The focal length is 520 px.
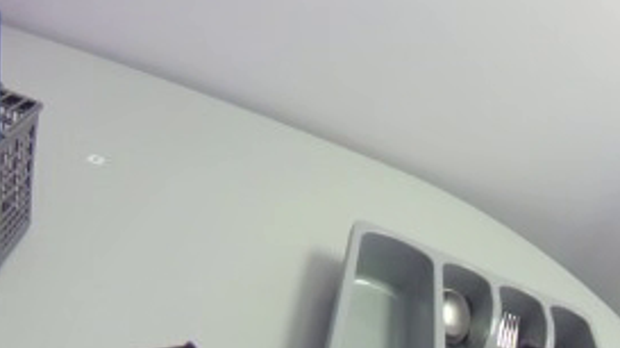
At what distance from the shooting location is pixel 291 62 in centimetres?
74.5

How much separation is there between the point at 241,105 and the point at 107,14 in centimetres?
26.4

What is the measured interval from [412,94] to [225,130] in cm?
27.2

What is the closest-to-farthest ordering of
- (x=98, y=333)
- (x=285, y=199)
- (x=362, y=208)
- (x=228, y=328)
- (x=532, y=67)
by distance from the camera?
(x=98, y=333), (x=228, y=328), (x=285, y=199), (x=362, y=208), (x=532, y=67)

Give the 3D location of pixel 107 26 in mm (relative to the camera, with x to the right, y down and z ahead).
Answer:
(-321, -237, 752)

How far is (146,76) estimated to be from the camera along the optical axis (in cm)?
75.0

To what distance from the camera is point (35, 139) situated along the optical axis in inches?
14.05

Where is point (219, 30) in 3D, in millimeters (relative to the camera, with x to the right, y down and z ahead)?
(-136, -212, 736)

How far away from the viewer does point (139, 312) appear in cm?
37.8

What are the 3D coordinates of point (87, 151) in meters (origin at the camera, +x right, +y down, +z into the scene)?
(-0.246, -0.029, 0.535)

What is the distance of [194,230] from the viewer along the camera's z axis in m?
0.486

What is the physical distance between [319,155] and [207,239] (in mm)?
272

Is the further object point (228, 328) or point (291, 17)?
point (291, 17)

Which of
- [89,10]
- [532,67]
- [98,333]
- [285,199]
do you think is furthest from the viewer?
[89,10]

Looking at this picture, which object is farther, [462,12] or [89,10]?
[89,10]

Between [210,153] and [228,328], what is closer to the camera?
[228,328]

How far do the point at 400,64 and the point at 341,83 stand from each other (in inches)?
3.53

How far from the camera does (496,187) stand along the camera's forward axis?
785 millimetres

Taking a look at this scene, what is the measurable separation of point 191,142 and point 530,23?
487 millimetres

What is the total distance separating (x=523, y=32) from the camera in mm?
673

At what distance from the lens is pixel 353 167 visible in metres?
0.720

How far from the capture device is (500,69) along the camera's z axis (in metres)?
0.702

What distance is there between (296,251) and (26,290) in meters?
0.265
